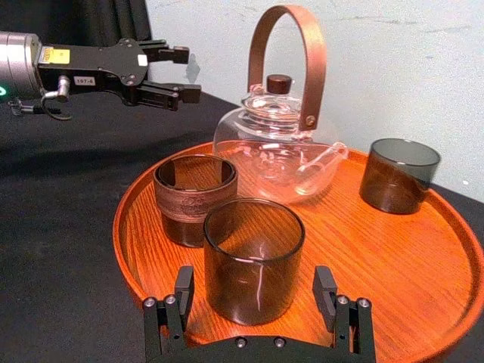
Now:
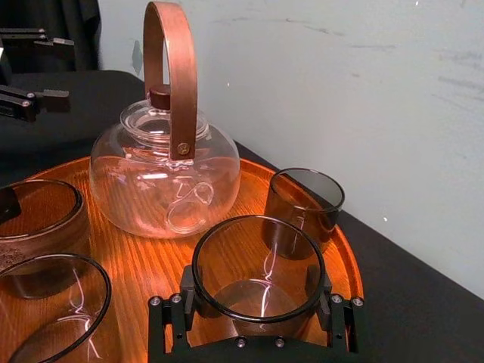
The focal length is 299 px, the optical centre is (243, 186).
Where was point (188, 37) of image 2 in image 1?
[317, 28]
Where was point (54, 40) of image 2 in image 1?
[172, 48]
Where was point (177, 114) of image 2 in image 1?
[310, 91]
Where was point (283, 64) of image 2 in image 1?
[353, 56]
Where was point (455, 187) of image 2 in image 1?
out of view
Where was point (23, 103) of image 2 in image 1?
[173, 95]
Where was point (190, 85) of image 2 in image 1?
[321, 67]
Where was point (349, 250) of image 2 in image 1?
[446, 204]
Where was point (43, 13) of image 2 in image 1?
[104, 38]
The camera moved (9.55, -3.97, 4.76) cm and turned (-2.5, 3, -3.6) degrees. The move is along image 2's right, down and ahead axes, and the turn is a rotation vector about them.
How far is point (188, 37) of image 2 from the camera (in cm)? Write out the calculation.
Match in image 1: (317, 28)
Lens distortion: small
With the camera's turn undone = (317, 28) rotated by (2.5, -3, 3.6) degrees = (312, 18)
Parallax in x = 312 - 188 = 124 px
Pixels from centre = 312 - 243 = 69 px
Depth = (focal length * move right - pixels from centre * move ahead) / parallax = (299 * 9.55 - 69 * 4.76) / 124 = (2855.45 - 328.44) / 124 = 2527.01 / 124 = 20.4 cm
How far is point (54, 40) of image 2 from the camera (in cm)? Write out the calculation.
Match in image 1: (172, 48)
Lens distortion: small
With the camera's turn undone = (172, 48) rotated by (2.5, -3, 3.6) degrees = (163, 25)
Parallax in x = 163 - 54 = 109 px
Pixels from centre = 163 - 243 = -80 px
Depth = (focal length * move right - pixels from centre * move ahead) / parallax = (299 * 9.55 - (-80) * 4.76) / 109 = (2855.45 - (-380.8)) / 109 = 3236.25 / 109 = 29.7 cm
